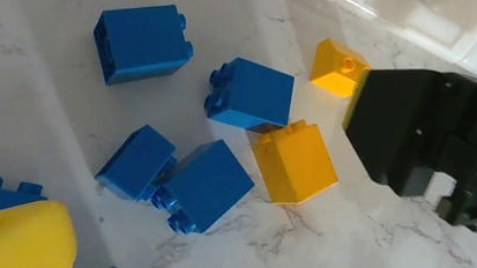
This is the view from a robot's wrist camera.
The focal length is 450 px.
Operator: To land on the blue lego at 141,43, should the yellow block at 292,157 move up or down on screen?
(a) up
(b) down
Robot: (a)
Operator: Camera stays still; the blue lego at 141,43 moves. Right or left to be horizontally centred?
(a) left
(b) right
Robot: (b)
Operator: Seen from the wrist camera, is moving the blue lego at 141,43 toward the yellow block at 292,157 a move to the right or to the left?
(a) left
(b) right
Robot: (b)
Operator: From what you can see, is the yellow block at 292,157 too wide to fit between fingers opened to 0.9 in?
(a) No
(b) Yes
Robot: (b)
